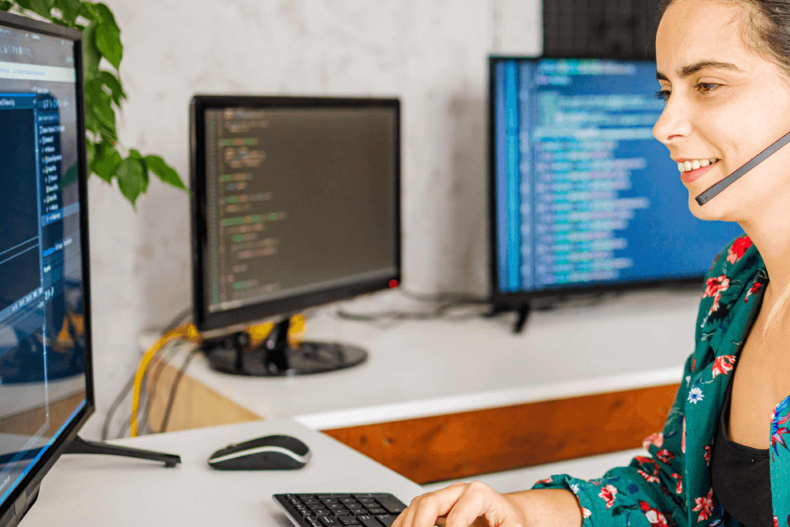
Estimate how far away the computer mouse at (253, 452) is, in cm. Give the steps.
Edge pixels: (209, 456), (310, 454)
Physical size ~ 11.2 cm
Size in the image = sqrt((310 - 209)**2 + (456 - 454)**2) = 101 px
Focal length ~ 1030 px
Depth = focal length * physical size / size in the image = 1030 * 11.2 / 101 = 114.2 cm
